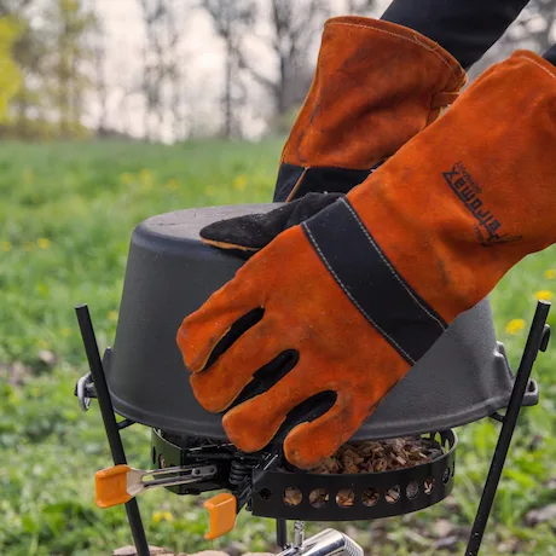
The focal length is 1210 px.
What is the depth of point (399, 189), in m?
0.886
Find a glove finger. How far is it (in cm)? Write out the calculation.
Position in the image: (264, 224)
Edges: (204, 242), (340, 196)
Apparent size = sqrt((340 - 204)^2 + (242 - 196)^2) = 144 px
Physical size: about 11.2 cm
Distance = focal length * physical size / apparent size = 1210 * 11.2 / 144 = 94.1 cm
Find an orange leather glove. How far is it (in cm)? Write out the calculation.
Position in the image: (364, 103)
Edges: (277, 200), (424, 38)
Apparent size = sqrt((424 - 277)^2 + (200 - 38)^2) = 219 px
Physical size: about 19.0 cm
Distance = focal length * physical size / apparent size = 1210 * 19.0 / 219 = 105.0 cm
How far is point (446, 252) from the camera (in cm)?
88.5
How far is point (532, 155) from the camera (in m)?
0.884
